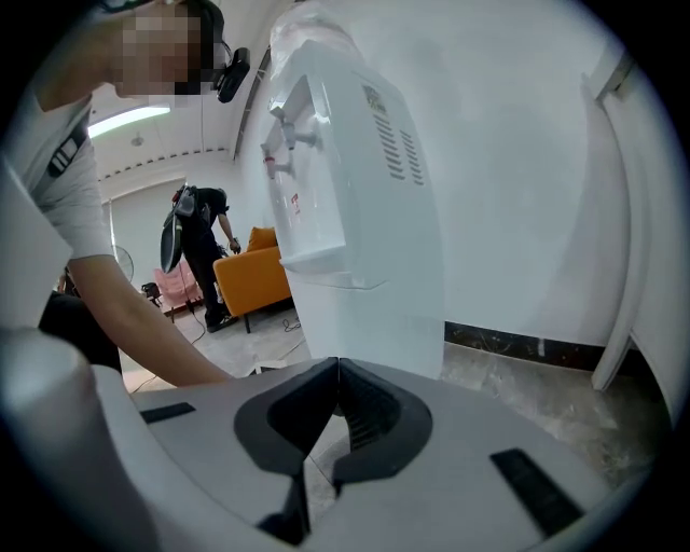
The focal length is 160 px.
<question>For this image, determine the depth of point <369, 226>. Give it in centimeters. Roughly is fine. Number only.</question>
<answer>22</answer>
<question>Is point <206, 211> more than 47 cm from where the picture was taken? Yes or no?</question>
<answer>Yes</answer>
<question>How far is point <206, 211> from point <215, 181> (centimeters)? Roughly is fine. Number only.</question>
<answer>228</answer>
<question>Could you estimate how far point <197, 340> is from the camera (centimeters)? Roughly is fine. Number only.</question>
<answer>104</answer>
